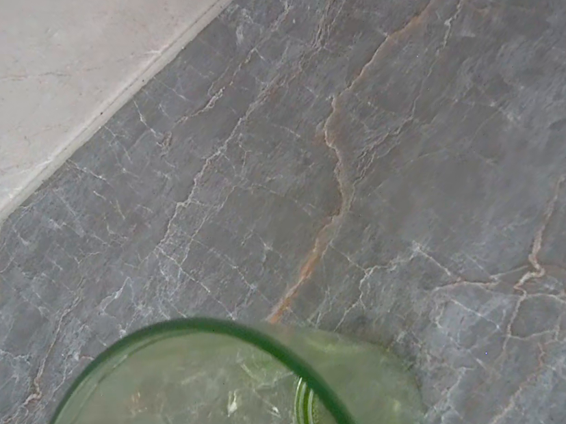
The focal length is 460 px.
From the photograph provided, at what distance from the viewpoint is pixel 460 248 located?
0.21 m

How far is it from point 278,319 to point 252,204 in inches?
2.39

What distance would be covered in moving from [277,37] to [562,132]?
0.525 ft

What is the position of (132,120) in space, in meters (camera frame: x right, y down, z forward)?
(-0.093, -0.054, 0.303)

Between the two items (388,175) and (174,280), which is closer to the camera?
(388,175)

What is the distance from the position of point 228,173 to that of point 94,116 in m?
0.11

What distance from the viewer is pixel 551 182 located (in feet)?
0.65

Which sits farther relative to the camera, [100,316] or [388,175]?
[100,316]

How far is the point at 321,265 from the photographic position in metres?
0.23

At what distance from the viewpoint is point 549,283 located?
0.622ft

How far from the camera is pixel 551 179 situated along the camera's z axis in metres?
0.20

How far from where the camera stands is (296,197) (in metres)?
0.25

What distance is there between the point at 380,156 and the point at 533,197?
0.07m

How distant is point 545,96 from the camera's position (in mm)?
204

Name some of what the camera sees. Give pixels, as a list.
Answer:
- tall green glass (241, 381)

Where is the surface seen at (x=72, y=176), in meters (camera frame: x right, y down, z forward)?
(-0.134, -0.021, 0.315)

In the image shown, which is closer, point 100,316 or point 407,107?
point 407,107

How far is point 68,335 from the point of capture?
0.29 meters
